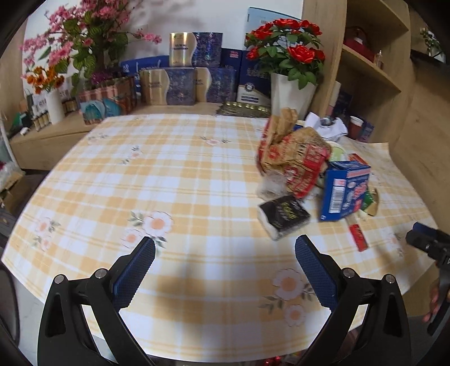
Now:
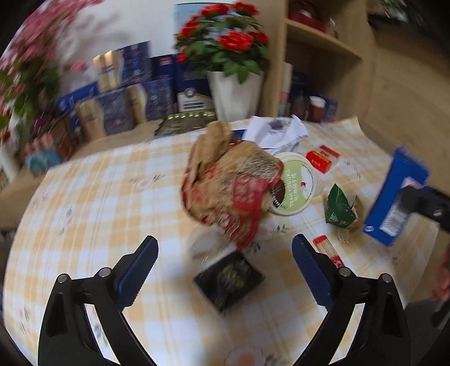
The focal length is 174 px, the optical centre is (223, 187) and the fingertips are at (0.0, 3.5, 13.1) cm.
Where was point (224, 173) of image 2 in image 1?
[295, 141]
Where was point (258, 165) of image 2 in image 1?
[316, 142]
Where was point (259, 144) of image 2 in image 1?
[316, 131]
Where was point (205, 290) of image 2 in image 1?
[267, 213]
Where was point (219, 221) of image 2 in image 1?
[286, 174]
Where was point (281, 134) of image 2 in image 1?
[328, 129]
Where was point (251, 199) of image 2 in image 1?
[317, 160]
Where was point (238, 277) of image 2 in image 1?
[292, 212]
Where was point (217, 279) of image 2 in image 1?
[277, 208]
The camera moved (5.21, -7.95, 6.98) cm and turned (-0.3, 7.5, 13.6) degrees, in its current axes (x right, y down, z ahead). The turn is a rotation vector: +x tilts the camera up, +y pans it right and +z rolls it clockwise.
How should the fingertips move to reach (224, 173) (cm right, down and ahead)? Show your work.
In image 1: (295, 141)
Lens distortion: too large to triangulate
Depth by eye ≈ 18.8 cm
Right of the camera = (x - centre x) × depth / focal length = (224 - 223) × 18.8 / 174 = 0.1 cm
Down from the camera = (y - centre y) × depth / focal length = (173 - 187) × 18.8 / 174 = -1.5 cm
Offset = (right, down, depth) - fingertips = (0.1, -1.5, 18.8) - (0.0, 3.5, 13.1) = (0.1, -5.0, 5.7) cm
Between the fingers? no
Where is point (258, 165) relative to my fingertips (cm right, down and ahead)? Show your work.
In image 1: (316, 142)
Lens distortion: too large to triangulate
Depth by eye ≈ 18.5 cm
Right of the camera = (x - centre x) × depth / focal length = (258 - 223) × 18.5 / 174 = 3.7 cm
Down from the camera = (y - centre y) × depth / focal length = (165 - 187) × 18.5 / 174 = -2.3 cm
Offset = (right, down, depth) - fingertips = (3.7, -2.3, 18.5) - (0.0, 3.5, 13.1) = (3.7, -5.8, 5.4) cm
Between the fingers? no
